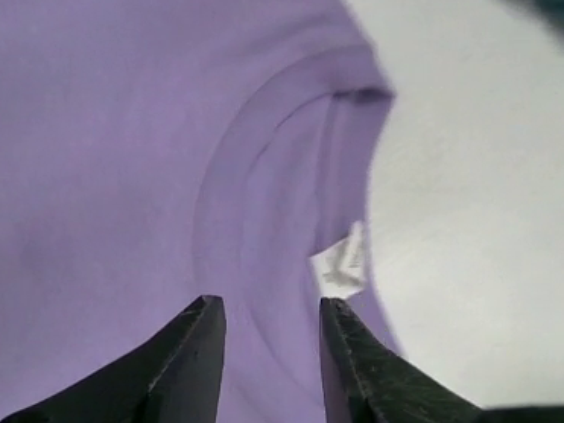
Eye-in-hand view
### What's the depth to the spot at pixel (525, 402)?
About 297 mm from the camera.

### Give me the depth of the spot at pixel (146, 154).
Looks like 254 mm.

### In this image, which is closer: the spot at pixel (432, 192) or the spot at pixel (46, 391)?
The spot at pixel (46, 391) sits closer.

### Q: distance between the spot at pixel (146, 154) and the spot at pixel (432, 192)?
Around 137 mm.

### hey which is further back, the spot at pixel (484, 148) or the spot at pixel (41, 411)
Farther: the spot at pixel (484, 148)

